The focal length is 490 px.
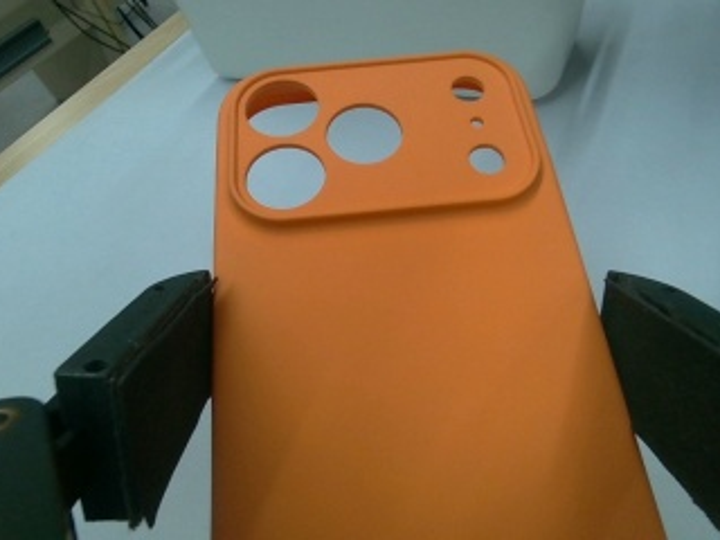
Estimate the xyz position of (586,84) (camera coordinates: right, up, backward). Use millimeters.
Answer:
(135, 111, -292)

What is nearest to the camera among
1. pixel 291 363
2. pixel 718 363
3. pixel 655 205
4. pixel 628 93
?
pixel 718 363

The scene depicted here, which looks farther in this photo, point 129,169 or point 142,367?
point 129,169

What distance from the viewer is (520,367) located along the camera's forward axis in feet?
0.269

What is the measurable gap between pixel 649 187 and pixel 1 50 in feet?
5.026

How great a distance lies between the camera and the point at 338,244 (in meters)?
0.091

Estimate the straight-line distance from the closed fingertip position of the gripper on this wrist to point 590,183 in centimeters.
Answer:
17.6

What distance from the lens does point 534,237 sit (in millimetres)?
92

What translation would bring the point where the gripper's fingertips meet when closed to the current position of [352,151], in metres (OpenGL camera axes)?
(-0.013, 0.080, -0.187)

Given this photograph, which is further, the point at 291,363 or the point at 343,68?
the point at 343,68

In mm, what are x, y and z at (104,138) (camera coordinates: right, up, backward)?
(-199, 103, -377)

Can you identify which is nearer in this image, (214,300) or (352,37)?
(214,300)

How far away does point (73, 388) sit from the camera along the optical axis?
0.060 meters

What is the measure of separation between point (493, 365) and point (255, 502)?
0.044 m

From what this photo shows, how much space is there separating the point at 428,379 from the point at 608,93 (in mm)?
270

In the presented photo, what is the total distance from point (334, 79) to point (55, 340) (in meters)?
0.232

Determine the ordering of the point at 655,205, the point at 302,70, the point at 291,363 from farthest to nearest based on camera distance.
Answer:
1. the point at 655,205
2. the point at 302,70
3. the point at 291,363

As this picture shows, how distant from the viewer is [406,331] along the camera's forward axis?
3.32 inches

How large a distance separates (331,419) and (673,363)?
51 millimetres

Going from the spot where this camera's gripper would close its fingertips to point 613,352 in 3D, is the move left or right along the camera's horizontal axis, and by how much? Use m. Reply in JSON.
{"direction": "right", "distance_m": 0.036}

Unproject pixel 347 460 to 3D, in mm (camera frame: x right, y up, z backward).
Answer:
(-2, -30, -76)

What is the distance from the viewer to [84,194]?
1.101ft

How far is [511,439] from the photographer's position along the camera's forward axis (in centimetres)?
7.7

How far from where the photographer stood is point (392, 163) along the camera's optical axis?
0.097 m

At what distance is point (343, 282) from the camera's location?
88mm

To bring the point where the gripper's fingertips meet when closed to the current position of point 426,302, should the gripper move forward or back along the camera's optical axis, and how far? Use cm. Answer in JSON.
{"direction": "back", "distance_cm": 2.7}

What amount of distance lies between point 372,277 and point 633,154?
22.1 cm
